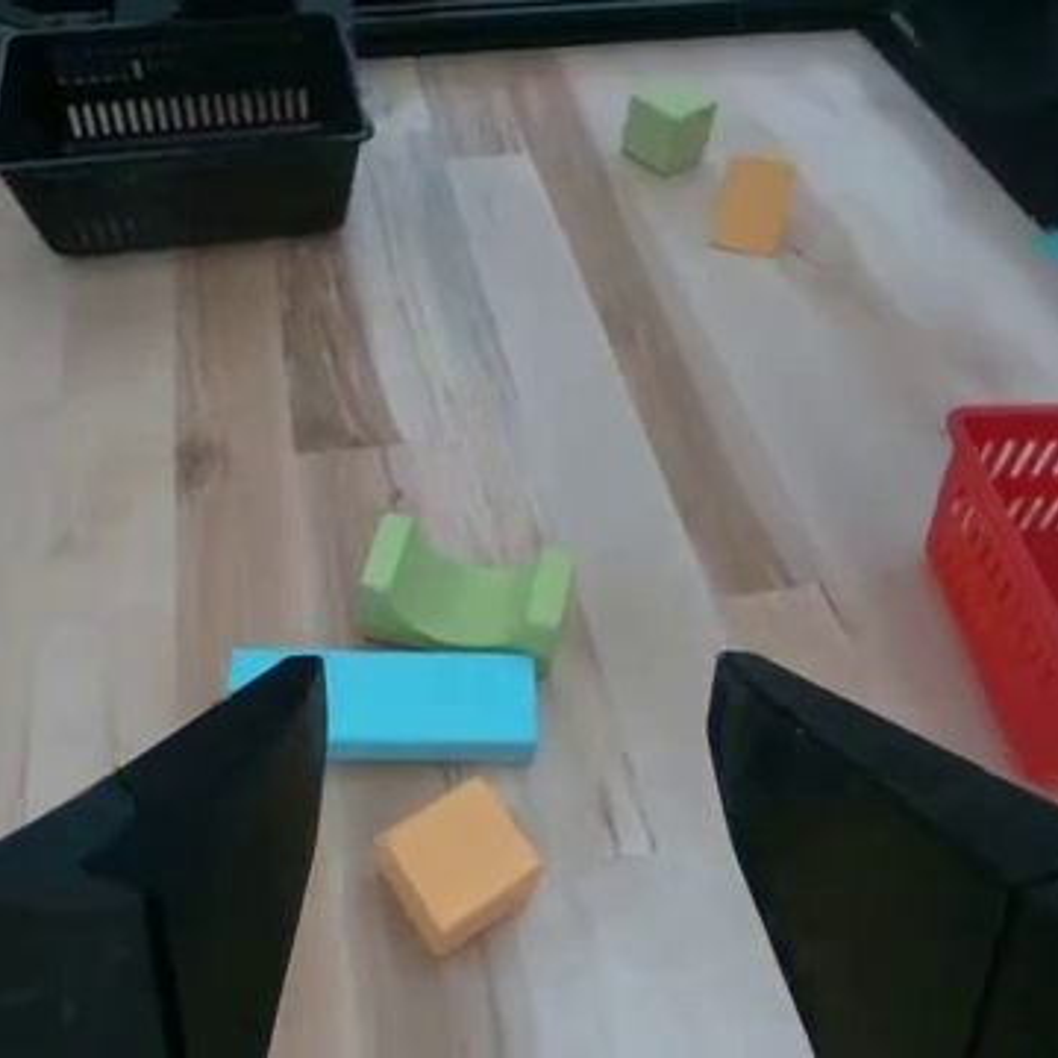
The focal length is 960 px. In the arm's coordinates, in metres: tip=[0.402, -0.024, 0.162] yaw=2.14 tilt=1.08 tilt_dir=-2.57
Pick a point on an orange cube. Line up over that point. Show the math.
Orange cube: pixel (459, 862)
Where the gripper would land: (478, 1050)
Gap right in the picture: about -0.005 m
Gap up in the picture: about 0.034 m
Picture right, in the arm's axes = (cos(yaw), sin(yaw)) = (cos(2.14), sin(2.14)) = (-0.539, 0.842)
Picture up, in the arm's axes = (-sin(yaw), cos(yaw)) = (-0.842, -0.539)
Move = gap right * picture right + gap up * picture up = -0.005 * (-0.539, 0.842) + 0.034 * (-0.842, -0.539) = (-0.026, -0.023) m
Target = tip + move = (0.402, -0.024) + (-0.026, -0.023) = (0.376, -0.047) m
Distance to move = sqrt((-0.026)^2 + (-0.023)^2) = 0.035 m
Lined up to begin with (within 0.02 m)? 0.035 >= 0.02, so no
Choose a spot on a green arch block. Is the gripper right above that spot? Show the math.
Green arch block: pixel (465, 589)
Where the gripper would land: (478, 1050)
Gap right in the picture: about -0.001 m
Gap up in the picture: about 0.131 m
Picture right, in the arm's axes = (cos(yaw), sin(yaw)) = (cos(2.14), sin(2.14)) = (-0.539, 0.842)
Picture up, in the arm's axes = (-sin(yaw), cos(yaw)) = (-0.842, -0.539)
Move = gap right * picture right + gap up * picture up = -0.001 * (-0.539, 0.842) + 0.131 * (-0.842, -0.539) = (-0.110, -0.071) m
Target = tip + move = (0.402, -0.024) + (-0.110, -0.071) = (0.292, -0.095) m
Distance to move = sqrt((-0.110)^2 + (-0.071)^2) = 0.131 m
Lined up (within 0.02 m)? 0.131 >= 0.02, so no
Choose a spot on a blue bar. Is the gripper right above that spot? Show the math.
Blue bar: pixel (383, 706)
Where the gripper would land: (478, 1050)
Gap right in the picture: about -0.025 m
Gap up in the picture: about 0.084 m
Picture right, in the arm's axes = (cos(yaw), sin(yaw)) = (cos(2.14), sin(2.14)) = (-0.539, 0.842)
Picture up, in the arm's axes = (-sin(yaw), cos(yaw)) = (-0.842, -0.539)
Move = gap right * picture right + gap up * picture up = -0.025 * (-0.539, 0.842) + 0.084 * (-0.842, -0.539) = (-0.057, -0.066) m
Target = tip + move = (0.402, -0.024) + (-0.057, -0.066) = (0.345, -0.090) m
Distance to move = sqrt((-0.057)^2 + (-0.066)^2) = 0.087 m
Lined up (within 0.02 m)? 0.087 >= 0.02, so no
